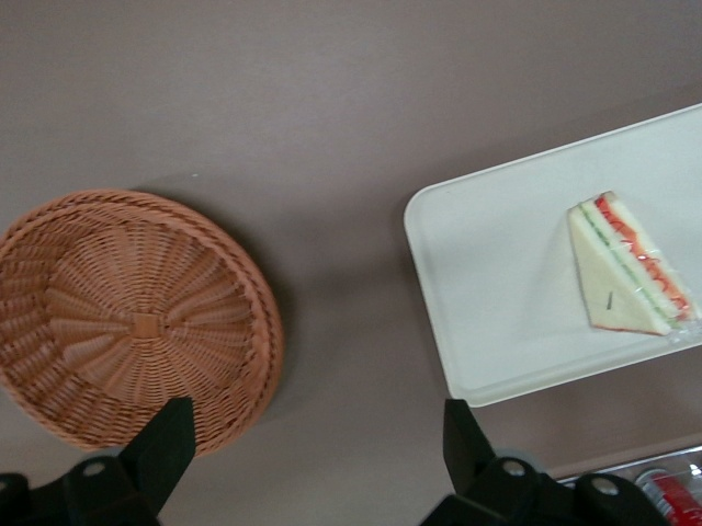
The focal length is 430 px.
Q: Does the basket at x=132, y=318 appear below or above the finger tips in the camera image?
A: Above.
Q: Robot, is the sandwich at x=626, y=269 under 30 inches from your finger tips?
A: Yes.
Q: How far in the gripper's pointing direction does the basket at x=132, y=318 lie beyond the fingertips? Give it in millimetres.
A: 283 millimetres.
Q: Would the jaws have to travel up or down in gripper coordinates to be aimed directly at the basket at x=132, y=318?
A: Down.
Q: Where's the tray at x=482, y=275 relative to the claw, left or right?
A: Right.
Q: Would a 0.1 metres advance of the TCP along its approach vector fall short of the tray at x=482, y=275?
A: Yes.
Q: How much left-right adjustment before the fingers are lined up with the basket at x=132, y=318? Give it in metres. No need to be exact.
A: 0.22 metres left.
